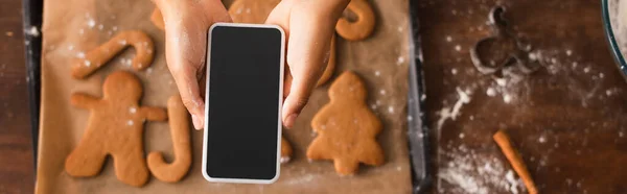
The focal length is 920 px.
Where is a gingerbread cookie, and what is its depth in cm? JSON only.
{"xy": [114, 130], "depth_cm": 98.4}
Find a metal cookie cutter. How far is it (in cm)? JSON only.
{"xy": [506, 49], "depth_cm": 102.0}
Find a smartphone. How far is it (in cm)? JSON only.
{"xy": [242, 102], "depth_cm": 82.5}
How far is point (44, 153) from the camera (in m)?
0.981
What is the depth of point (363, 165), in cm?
100.9
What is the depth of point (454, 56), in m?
1.016
